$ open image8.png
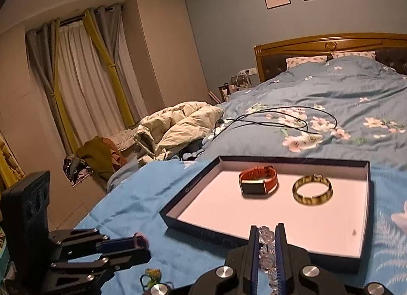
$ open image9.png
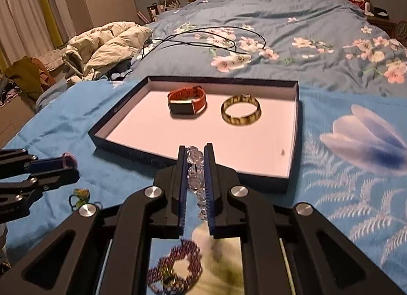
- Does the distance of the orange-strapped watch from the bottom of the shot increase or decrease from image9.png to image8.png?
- decrease
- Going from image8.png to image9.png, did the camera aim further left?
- no
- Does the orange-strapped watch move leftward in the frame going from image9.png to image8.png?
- no
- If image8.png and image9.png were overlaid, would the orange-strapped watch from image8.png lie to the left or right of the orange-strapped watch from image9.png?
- right
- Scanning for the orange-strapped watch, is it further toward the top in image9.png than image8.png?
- yes
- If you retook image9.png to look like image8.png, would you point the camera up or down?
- up
